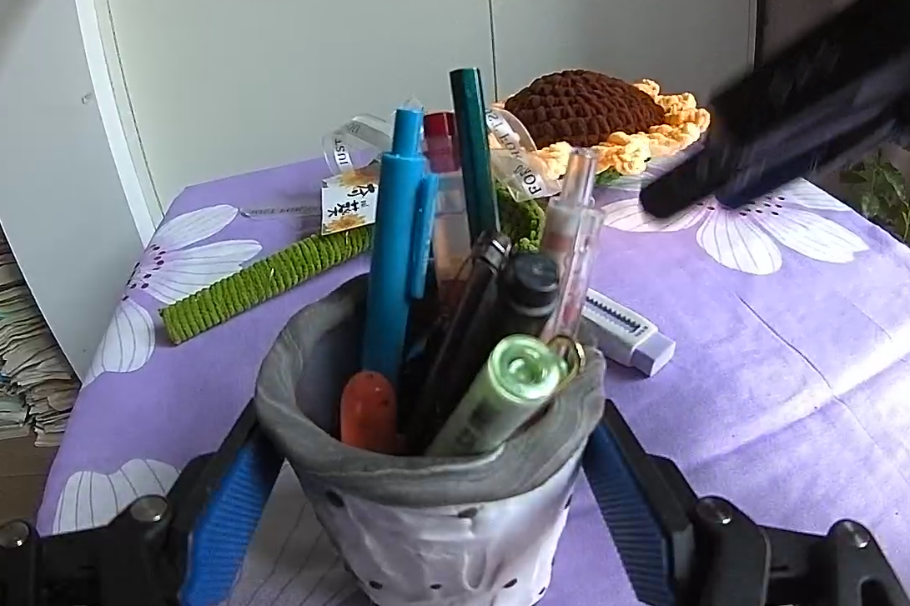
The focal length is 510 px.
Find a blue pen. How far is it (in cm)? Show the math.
Pixel: (399, 217)
Edges: (372, 245), (428, 250)
Apparent size = √((428 - 372)² + (250 - 245)²) = 56 px
Physical size ≈ 1.1 cm
Depth = focal length × physical size / apparent size = 510 × 1.1 / 56 = 10.0 cm
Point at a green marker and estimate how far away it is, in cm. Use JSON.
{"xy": [520, 376], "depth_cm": 6.8}
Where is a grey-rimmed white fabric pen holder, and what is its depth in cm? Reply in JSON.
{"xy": [450, 541], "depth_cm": 8.3}
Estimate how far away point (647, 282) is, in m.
0.280
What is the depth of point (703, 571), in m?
0.062
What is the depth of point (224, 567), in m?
0.076
